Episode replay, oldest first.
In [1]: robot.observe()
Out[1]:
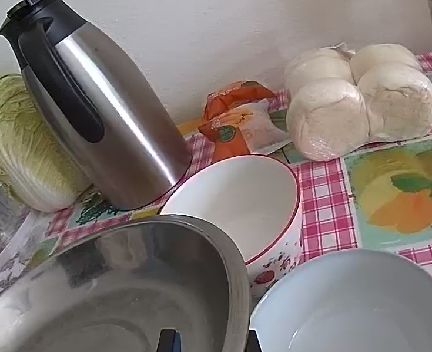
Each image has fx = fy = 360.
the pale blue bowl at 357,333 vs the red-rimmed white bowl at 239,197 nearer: pale blue bowl
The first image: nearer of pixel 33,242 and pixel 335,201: pixel 335,201
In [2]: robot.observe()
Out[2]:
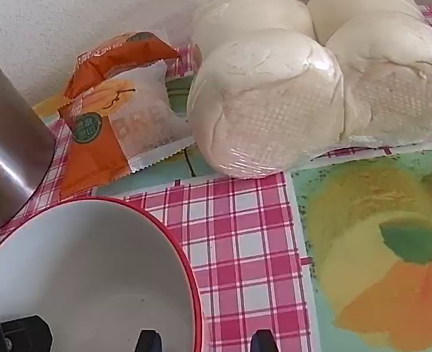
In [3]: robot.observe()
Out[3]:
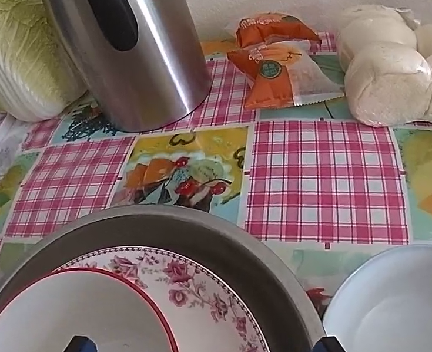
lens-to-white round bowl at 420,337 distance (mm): 163
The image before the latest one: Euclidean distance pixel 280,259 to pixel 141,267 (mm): 63
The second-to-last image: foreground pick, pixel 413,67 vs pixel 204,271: pixel 413,67
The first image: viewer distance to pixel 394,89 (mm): 276
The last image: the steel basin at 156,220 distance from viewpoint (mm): 211
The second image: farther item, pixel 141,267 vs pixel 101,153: pixel 101,153
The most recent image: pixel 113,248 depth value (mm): 205
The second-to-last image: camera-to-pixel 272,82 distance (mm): 147
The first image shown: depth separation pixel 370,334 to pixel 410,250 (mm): 55
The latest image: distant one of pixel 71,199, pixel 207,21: pixel 207,21
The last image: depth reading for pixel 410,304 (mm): 174
